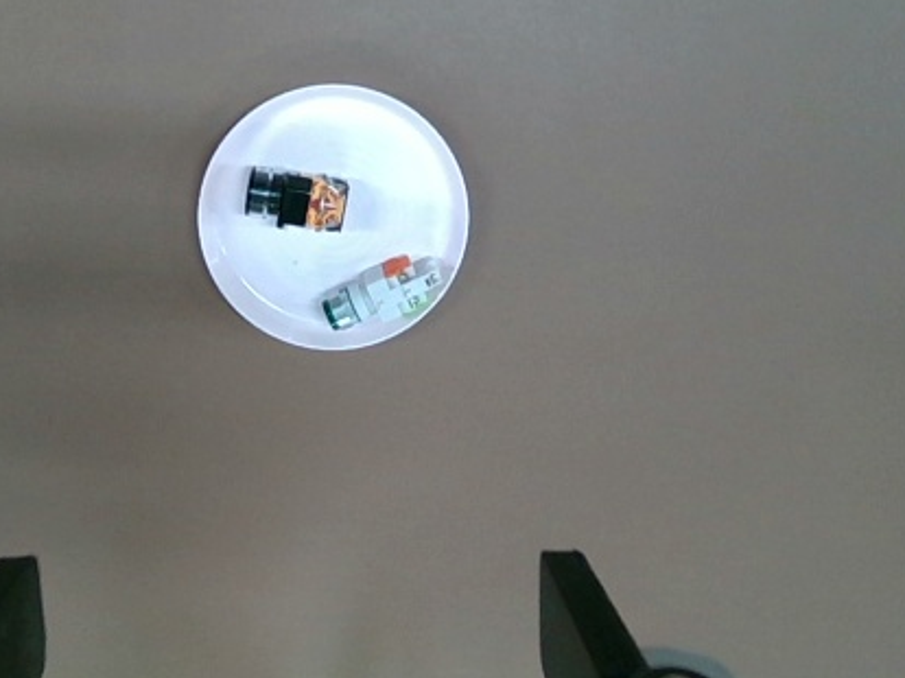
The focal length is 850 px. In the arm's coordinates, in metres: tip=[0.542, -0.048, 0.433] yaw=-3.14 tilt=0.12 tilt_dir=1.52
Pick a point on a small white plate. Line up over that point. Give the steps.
Small white plate: pixel (348, 132)
Spot straight below the gripper: (327, 204)
Error right in the picture ≈ 0.015 m
Error up in the picture ≈ 0.045 m
Picture right, in the arm's axes = (cos(yaw), sin(yaw)) = (cos(-3.14), sin(-3.14)) = (-1.000, -0.002)
Picture up, in the arm's axes = (-sin(yaw), cos(yaw)) = (0.002, -1.000)
Move = error right × picture right + error up × picture up = 0.015 × (-1.000, -0.002) + 0.045 × (0.002, -1.000) = (-0.015, -0.045) m
Goal = tip + move = (0.542, -0.048) + (-0.015, -0.045) = (0.527, -0.093) m
Distance to move = √((-0.015)² + (-0.045)²) = 0.047 m
Lined up already (within 0.02 m)? 0.047 ≥ 0.02, so no
